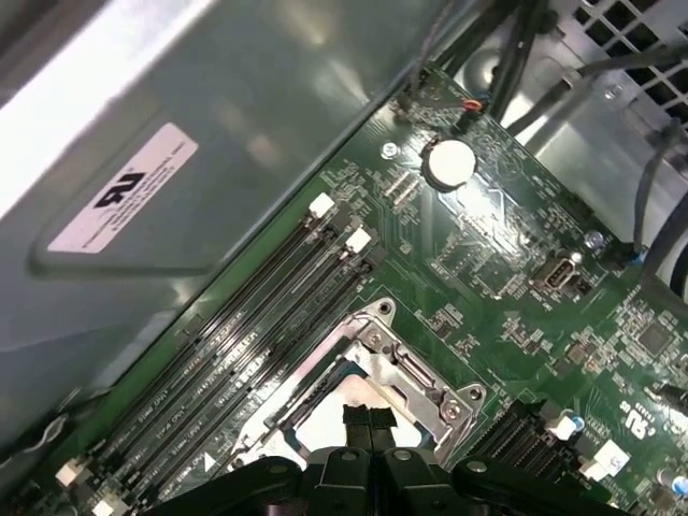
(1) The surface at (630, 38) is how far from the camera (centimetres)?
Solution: About 18.6 cm.
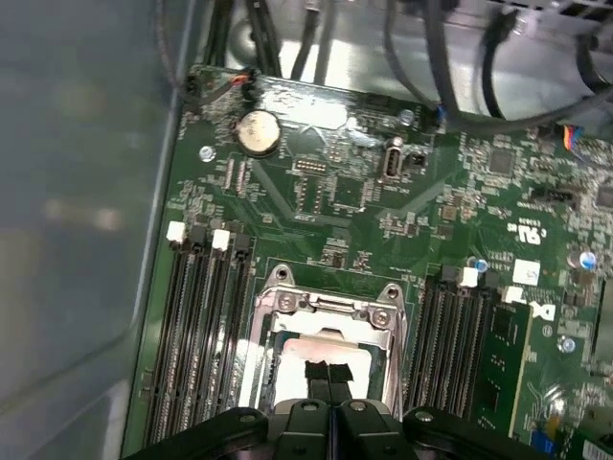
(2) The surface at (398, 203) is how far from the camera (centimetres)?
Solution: About 19.2 cm.
